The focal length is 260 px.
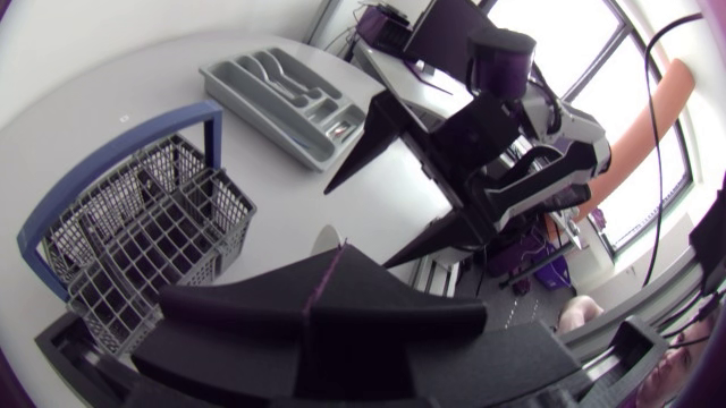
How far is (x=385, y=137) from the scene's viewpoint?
0.674 ft

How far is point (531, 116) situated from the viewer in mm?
206

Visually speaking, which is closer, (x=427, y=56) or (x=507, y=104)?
(x=507, y=104)

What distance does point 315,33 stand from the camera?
34.87 inches

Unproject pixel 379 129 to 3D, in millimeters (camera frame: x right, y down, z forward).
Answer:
(22, -45, 206)

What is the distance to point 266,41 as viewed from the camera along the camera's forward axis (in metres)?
0.771

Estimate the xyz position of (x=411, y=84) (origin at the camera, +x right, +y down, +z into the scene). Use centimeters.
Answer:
(28.7, -49.0, 116.7)

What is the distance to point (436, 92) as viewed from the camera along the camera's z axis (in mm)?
1305

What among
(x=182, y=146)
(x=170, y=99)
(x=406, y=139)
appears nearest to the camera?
(x=406, y=139)

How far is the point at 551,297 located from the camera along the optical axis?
1.980 metres

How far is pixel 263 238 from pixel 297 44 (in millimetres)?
795

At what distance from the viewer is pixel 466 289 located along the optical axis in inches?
59.98

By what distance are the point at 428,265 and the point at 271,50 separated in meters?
0.670

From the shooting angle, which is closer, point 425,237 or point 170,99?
point 425,237

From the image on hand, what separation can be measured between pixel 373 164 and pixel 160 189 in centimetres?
46.9

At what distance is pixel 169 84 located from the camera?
444mm

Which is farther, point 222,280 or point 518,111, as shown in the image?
point 222,280

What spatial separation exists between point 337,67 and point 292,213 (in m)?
0.667

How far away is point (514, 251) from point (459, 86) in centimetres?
126.4

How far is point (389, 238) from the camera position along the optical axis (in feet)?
1.590

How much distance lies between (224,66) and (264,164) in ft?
0.912

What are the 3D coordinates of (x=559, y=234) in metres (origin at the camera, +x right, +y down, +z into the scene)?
(1.528, 0.363, 1.418)

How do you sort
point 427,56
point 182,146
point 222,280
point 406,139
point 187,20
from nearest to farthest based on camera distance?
point 406,139 → point 182,146 → point 222,280 → point 187,20 → point 427,56
